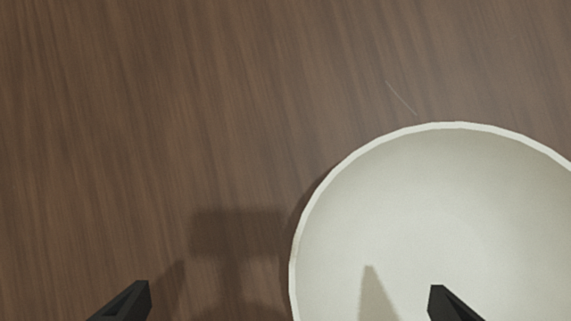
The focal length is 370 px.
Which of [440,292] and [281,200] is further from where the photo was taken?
[281,200]

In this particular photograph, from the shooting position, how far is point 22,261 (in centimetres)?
26.9

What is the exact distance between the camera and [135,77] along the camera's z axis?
26.2 centimetres

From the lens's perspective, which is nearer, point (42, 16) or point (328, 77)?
point (328, 77)

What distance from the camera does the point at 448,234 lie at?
215mm

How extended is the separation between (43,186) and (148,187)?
0.084 m

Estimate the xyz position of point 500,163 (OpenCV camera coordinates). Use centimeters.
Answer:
(10.9, 0.2, 18.8)

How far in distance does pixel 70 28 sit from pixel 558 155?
1.038 ft

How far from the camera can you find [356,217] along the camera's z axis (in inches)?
8.52

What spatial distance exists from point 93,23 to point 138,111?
0.253 feet

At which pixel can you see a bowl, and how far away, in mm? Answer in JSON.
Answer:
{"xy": [437, 228], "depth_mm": 217}

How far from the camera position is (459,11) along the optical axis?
0.741ft

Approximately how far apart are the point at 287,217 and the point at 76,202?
15.4cm

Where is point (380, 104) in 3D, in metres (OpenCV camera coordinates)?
(0.059, -0.035, 0.231)

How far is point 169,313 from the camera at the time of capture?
0.247 m

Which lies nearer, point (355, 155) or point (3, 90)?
point (355, 155)

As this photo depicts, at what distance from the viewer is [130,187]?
0.845 ft

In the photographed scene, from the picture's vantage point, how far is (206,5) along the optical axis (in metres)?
0.256
